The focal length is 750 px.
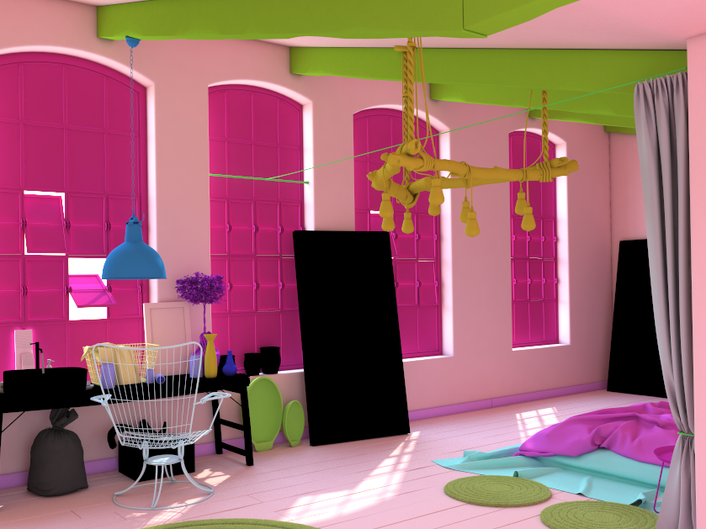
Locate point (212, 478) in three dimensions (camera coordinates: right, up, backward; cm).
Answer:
(-119, -181, -628)

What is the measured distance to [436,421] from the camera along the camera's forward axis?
867cm

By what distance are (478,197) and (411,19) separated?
638cm

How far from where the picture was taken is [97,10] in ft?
21.8

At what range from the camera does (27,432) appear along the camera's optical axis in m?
6.18

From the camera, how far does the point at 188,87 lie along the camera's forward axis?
717cm

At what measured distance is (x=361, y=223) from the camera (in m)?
8.67

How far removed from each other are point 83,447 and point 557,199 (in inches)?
287

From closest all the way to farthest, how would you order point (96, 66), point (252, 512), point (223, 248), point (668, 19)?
point (668, 19), point (252, 512), point (96, 66), point (223, 248)

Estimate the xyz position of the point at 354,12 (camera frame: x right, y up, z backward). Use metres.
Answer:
(0.01, 1.23, -3.65)

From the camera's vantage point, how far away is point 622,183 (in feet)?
36.5

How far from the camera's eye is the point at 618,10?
143 inches

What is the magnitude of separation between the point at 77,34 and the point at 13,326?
2.59 metres

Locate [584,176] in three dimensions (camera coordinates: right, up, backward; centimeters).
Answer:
(337, 129, -1092)

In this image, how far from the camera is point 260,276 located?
25.7 ft

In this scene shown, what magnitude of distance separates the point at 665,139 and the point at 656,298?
2.97 ft

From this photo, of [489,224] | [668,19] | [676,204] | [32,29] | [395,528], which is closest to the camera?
[668,19]

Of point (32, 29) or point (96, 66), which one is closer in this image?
point (32, 29)

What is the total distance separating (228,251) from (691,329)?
4693 millimetres

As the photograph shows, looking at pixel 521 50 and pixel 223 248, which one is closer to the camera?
pixel 521 50

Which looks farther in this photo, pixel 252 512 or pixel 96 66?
pixel 96 66

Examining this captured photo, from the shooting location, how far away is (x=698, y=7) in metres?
3.62

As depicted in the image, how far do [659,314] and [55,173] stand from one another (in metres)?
5.08
